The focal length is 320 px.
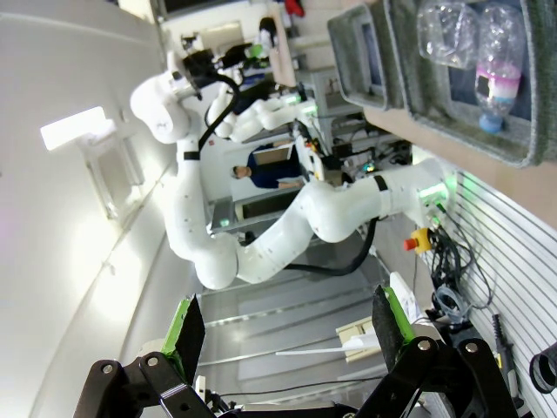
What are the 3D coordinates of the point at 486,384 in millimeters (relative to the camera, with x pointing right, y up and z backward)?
(61, -49, -69)

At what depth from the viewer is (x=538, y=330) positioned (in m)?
0.472

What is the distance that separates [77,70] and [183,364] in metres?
3.120

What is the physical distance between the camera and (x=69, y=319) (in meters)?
1.629

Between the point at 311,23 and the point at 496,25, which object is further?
the point at 311,23

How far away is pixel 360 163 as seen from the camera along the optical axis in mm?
2591

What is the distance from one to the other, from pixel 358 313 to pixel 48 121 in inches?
145.64

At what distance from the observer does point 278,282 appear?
169.08 inches

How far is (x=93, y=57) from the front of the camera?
2.557 m

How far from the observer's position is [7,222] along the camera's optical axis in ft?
4.362

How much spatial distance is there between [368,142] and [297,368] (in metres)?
2.412

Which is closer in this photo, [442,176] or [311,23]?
[442,176]

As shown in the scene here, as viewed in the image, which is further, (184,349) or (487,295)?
(487,295)

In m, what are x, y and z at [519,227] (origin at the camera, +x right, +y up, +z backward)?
(0.494, -0.022, -0.516)

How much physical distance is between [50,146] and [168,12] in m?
4.257

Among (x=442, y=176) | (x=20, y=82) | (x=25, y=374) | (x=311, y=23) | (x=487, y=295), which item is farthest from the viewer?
(x=311, y=23)

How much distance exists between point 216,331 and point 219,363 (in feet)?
1.551

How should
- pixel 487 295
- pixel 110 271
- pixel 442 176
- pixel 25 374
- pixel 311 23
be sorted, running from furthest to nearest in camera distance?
pixel 311 23 > pixel 110 271 > pixel 25 374 > pixel 442 176 > pixel 487 295

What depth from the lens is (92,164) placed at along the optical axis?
7.514 ft

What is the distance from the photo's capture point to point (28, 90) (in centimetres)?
160.9

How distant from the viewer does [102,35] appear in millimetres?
2780

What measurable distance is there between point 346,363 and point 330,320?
64.2 cm

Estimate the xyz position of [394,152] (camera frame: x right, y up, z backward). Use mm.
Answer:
(1005, 551, -2564)
